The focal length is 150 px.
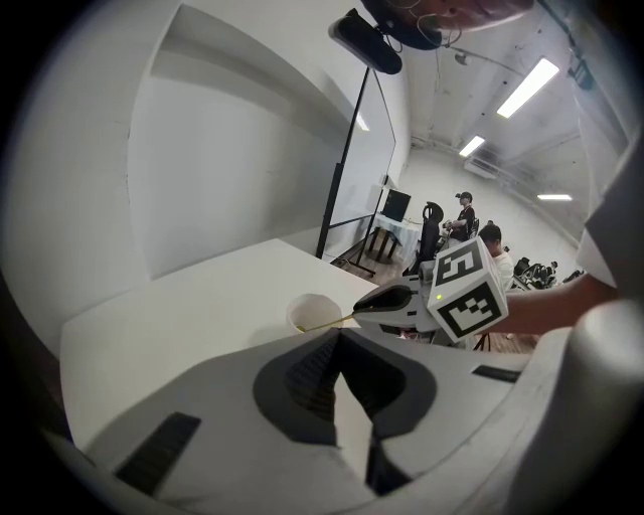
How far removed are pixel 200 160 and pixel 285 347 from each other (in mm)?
631

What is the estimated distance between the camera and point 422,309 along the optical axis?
15.4 cm

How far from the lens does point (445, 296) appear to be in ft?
0.362

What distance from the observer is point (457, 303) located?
0.104 metres

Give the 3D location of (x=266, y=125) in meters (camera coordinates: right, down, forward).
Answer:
(-0.256, -0.560, 0.507)

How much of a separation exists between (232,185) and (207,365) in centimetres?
68.1

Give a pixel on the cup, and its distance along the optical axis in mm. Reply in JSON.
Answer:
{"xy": [314, 312], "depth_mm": 292}

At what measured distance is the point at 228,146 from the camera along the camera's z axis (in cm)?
43.8

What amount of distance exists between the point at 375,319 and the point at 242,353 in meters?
0.166

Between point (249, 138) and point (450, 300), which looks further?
point (249, 138)

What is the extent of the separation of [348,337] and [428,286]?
0.139 m

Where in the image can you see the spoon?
[331,323]

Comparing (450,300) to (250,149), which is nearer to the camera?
(450,300)

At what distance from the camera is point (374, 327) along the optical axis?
0.188 m

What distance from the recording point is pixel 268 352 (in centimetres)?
6.6

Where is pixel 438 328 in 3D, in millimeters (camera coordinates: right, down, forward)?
(119, 78, 129)

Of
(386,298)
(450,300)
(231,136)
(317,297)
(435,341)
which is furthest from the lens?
(231,136)

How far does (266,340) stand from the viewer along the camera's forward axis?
264 millimetres

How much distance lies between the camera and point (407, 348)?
0.068 meters
